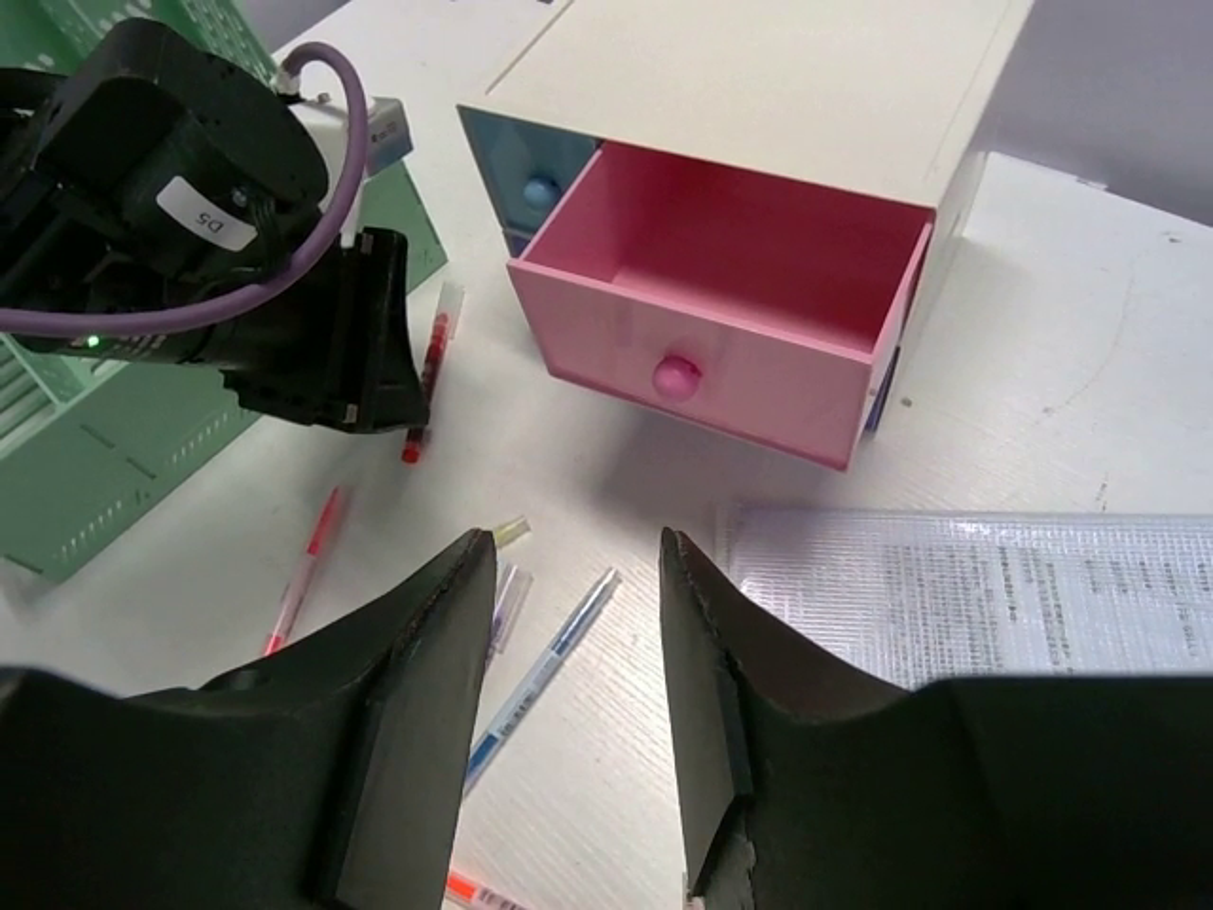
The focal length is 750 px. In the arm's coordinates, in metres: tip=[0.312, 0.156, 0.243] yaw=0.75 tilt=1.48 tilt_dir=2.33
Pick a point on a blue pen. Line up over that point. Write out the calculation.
Blue pen: at (503, 725)
Where the gripper would land: (667, 777)
Error right in the picture ≈ -0.077 m
Error up in the picture ≈ 0.025 m
Picture right, in the arm's axes = (cos(yaw), sin(yaw)) = (cos(0.75), sin(0.75)) = (0.732, 0.682)
Picture up, in the arm's axes = (-sin(yaw), cos(yaw)) = (-0.682, 0.732)
Move = error right · picture right + error up · picture up = -0.077 · (0.732, 0.682) + 0.025 · (-0.682, 0.732) = (-0.073, -0.034) m
New position = tip + move = (0.312, 0.156) + (-0.073, -0.034) = (0.239, 0.122) m
Length of the move = √((-0.073)² + (-0.034)²) = 0.081 m
Lined up to begin with (within 0.02 m)? 0.081 ≥ 0.02, so no
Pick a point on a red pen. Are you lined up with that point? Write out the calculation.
Red pen: at (452, 292)
Where the gripper would land: (667, 777)
Error right in the picture ≈ -0.137 m
Error up in the picture ≈ 0.320 m
Picture right, in the arm's axes = (cos(yaw), sin(yaw)) = (cos(0.75), sin(0.75)) = (0.732, 0.682)
Picture up, in the arm's axes = (-sin(yaw), cos(yaw)) = (-0.682, 0.732)
Move = error right · picture right + error up · picture up = -0.137 · (0.732, 0.682) + 0.320 · (-0.682, 0.732) = (-0.319, 0.141) m
New position = tip + move = (0.312, 0.156) + (-0.319, 0.141) = (-0.007, 0.297) m
Length of the move = √((-0.319)² + 0.141²) = 0.349 m
Lined up (within 0.02 m)? 0.349 ≥ 0.02, so no
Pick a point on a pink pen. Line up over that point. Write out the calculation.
Pink pen: at (334, 507)
Where the gripper would land: (667, 777)
Error right in the picture ≈ -0.191 m
Error up in the picture ≈ 0.155 m
Picture right, in the arm's axes = (cos(yaw), sin(yaw)) = (cos(0.75), sin(0.75)) = (0.732, 0.682)
Picture up, in the arm's axes = (-sin(yaw), cos(yaw)) = (-0.682, 0.732)
Move = error right · picture right + error up · picture up = -0.191 · (0.732, 0.682) + 0.155 · (-0.682, 0.732) = (-0.246, -0.017) m
New position = tip + move = (0.312, 0.156) + (-0.246, -0.017) = (0.066, 0.139) m
Length of the move = √((-0.246)² + (-0.017)²) = 0.247 m
Lined up to begin with (within 0.02 m)? 0.247 ≥ 0.02, so no
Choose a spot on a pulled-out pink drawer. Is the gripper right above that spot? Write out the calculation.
Pulled-out pink drawer: at (726, 298)
Where the gripper would land: (667, 777)
Error right in the picture ≈ 0.045 m
Error up in the picture ≈ 0.200 m
Picture right, in the arm's axes = (cos(yaw), sin(yaw)) = (cos(0.75), sin(0.75)) = (0.732, 0.682)
Picture up, in the arm's axes = (-sin(yaw), cos(yaw)) = (-0.682, 0.732)
Move = error right · picture right + error up · picture up = 0.045 · (0.732, 0.682) + 0.200 · (-0.682, 0.732) = (-0.103, 0.177) m
New position = tip + move = (0.312, 0.156) + (-0.103, 0.177) = (0.209, 0.333) m
Length of the move = √((-0.103)² + 0.177²) = 0.205 m
Lined up (within 0.02 m)? 0.205 ≥ 0.02, so no
